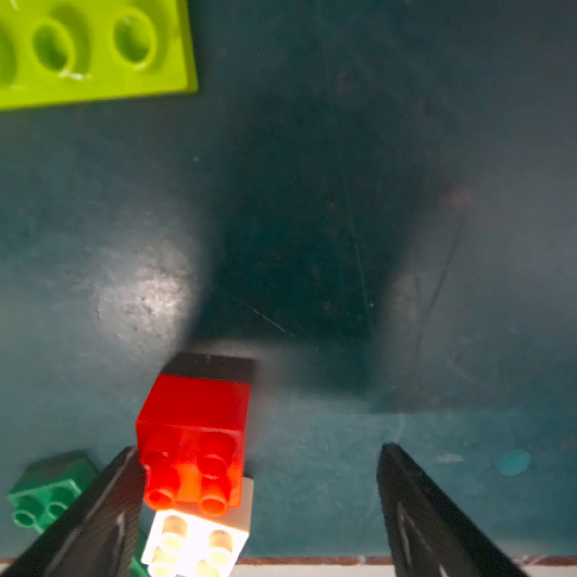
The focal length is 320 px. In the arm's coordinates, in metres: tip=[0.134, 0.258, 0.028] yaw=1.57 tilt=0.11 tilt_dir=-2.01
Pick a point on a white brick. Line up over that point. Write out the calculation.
White brick: pixel (194, 545)
Where the gripper would land: (257, 416)
Offset right in the image ≈ -0.019 m
Offset up in the image ≈ -0.035 m
Image right, in the arm's axes = (cos(yaw), sin(yaw)) = (cos(1.57), sin(1.57)) = (0.001, 1.000)
Image up, in the arm's axes = (-sin(yaw), cos(yaw)) = (-1.000, 0.001)
Move = offset right × image right + offset up × image up = -0.019 × (0.001, 1.000) + (-0.035) × (-1.000, 0.001) = (0.035, -0.019) m
Goal = tip + move = (0.134, 0.258) + (0.035, -0.019) = (0.169, 0.239) m
Distance to move = √(0.035² + (-0.019)²) = 0.040 m
Lined up to begin with (within 0.02 m)? 0.040 ≥ 0.02, so no
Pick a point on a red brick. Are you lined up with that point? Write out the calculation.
Red brick: pixel (191, 439)
Where the gripper would land: (257, 416)
Offset right in the image ≈ -0.017 m
Offset up in the image ≈ 0.010 m (measured in the arm's xy plane; from this camera angle, the point appears below the landing spot)
Image right, in the arm's axes = (cos(yaw), sin(yaw)) = (cos(1.57), sin(1.57)) = (0.001, 1.000)
Image up, in the arm's axes = (-sin(yaw), cos(yaw)) = (-1.000, 0.001)
Move = offset right × image right + offset up × image up = -0.017 × (0.001, 1.000) + 0.010 × (-1.000, 0.001) = (-0.010, -0.017) m
Goal = tip + move = (0.134, 0.258) + (-0.010, -0.017) = (0.124, 0.241) m
Distance to move = √((-0.010)² + (-0.017)²) = 0.01972 m
Lined up (within 0.02 m)? 0.01972 < 0.02, so yes
